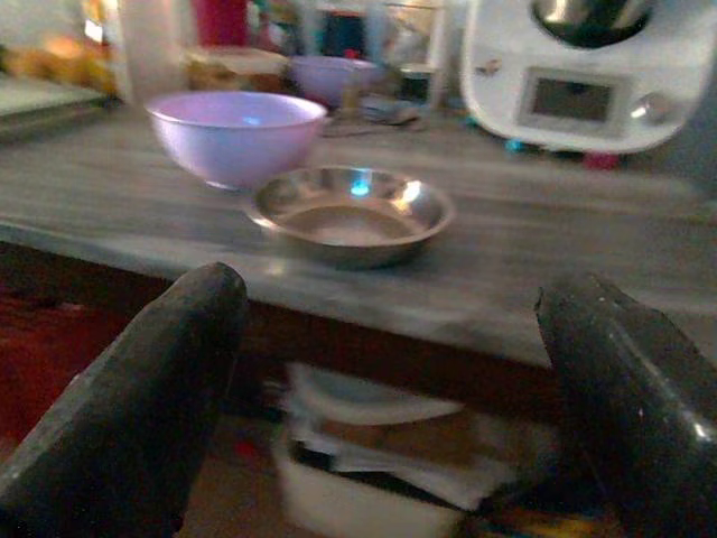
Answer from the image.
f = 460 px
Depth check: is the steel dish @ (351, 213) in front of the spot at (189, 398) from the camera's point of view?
no

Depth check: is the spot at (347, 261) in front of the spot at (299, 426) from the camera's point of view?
yes

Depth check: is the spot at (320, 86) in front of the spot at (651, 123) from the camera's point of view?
no

